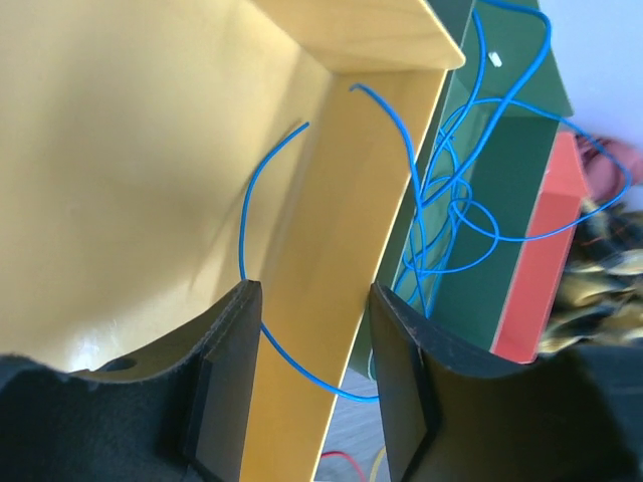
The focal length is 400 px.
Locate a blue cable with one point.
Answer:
(242, 236)

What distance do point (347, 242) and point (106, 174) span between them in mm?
91

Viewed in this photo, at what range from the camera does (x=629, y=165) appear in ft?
1.80

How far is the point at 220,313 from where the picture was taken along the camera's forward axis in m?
0.10

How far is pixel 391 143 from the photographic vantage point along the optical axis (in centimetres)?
16.1

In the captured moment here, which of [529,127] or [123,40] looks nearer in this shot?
[123,40]

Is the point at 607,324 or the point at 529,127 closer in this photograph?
the point at 529,127

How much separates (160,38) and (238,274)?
95 millimetres

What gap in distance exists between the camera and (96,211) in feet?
0.41

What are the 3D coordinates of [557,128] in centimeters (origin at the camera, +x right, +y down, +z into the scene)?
(17.9, -8.8, 29.7)

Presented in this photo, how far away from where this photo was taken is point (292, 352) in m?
0.17

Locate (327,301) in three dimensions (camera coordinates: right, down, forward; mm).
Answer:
(2, 24, 163)

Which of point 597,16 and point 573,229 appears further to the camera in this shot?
point 573,229

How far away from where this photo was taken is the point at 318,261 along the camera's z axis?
0.559ft

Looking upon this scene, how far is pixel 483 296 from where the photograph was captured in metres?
0.31

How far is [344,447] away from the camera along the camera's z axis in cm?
28.7

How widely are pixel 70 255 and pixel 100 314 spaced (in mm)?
24

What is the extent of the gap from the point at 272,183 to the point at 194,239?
4.4 cm
